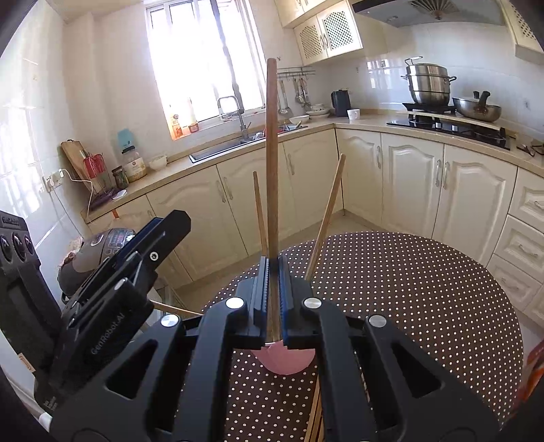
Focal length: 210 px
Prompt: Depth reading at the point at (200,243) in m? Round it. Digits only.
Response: 1.2

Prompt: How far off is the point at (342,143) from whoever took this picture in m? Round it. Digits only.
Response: 1.4

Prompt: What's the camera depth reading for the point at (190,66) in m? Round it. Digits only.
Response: 1.4

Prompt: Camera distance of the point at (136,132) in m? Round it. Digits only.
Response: 1.2

